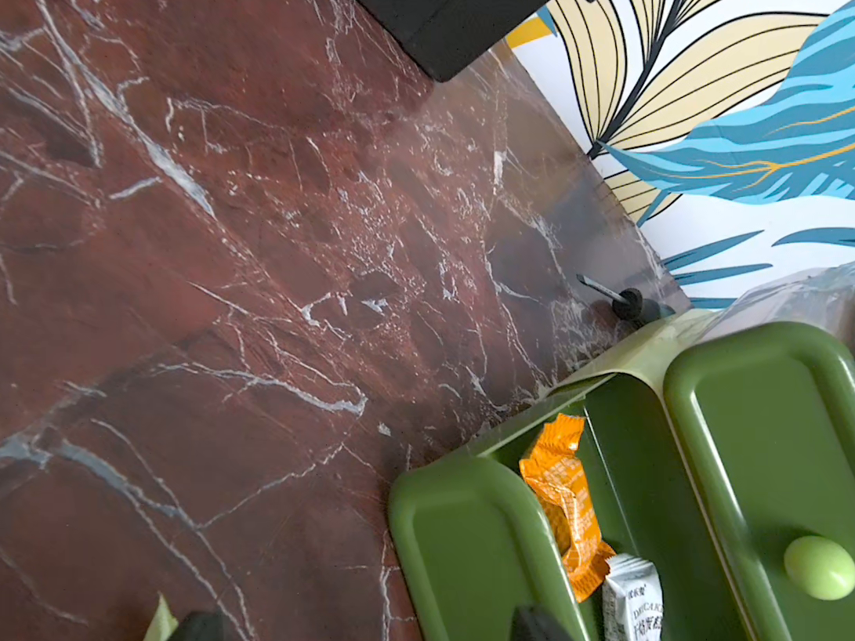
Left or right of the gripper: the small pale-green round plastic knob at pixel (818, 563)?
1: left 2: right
2
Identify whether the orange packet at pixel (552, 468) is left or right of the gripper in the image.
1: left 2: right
2
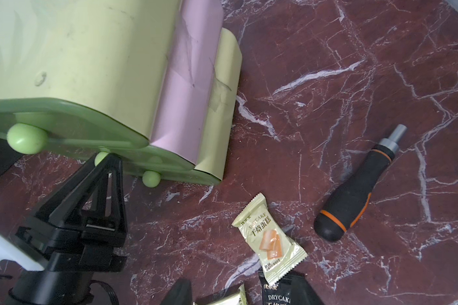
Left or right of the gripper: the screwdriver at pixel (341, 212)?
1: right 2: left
1
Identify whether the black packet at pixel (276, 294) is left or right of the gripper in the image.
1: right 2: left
1
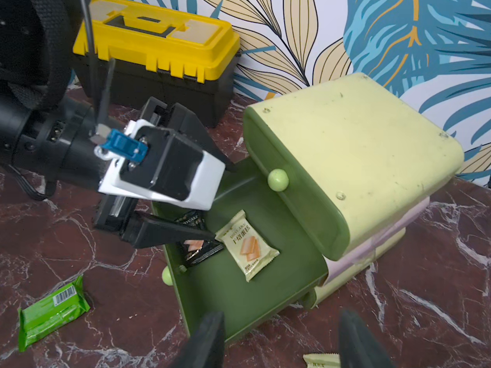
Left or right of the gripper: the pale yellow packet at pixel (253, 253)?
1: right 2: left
2
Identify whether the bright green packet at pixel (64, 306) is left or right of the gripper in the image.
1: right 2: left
2
